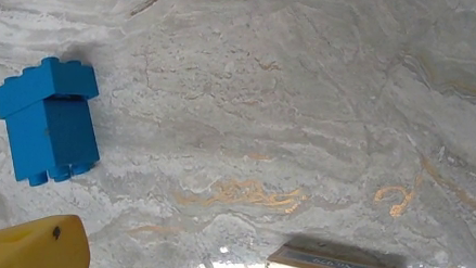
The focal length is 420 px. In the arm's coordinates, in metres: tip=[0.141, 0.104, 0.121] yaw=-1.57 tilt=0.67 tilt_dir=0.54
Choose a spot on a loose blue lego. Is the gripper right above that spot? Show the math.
Loose blue lego: pixel (48, 122)
Spot straight below the gripper: (385, 175)
Error right in the image ≈ -0.177 m
Error up in the image ≈ 0.029 m
Image right, in the arm's axes = (cos(yaw), sin(yaw)) = (cos(-1.57), sin(-1.57)) = (0.001, -1.000)
Image up, in the arm's axes = (-sin(yaw), cos(yaw)) = (1.000, 0.001)
Move = error right * image right + error up * image up = -0.177 * (0.001, -1.000) + 0.029 * (1.000, 0.001) = (0.029, 0.177) m
Target = tip + move = (0.141, 0.104) + (0.029, 0.177) = (0.170, 0.281) m
Distance to move = sqrt(0.029^2 + 0.177^2) = 0.179 m
Lined up (within 0.02 m)? 0.179 >= 0.02, so no
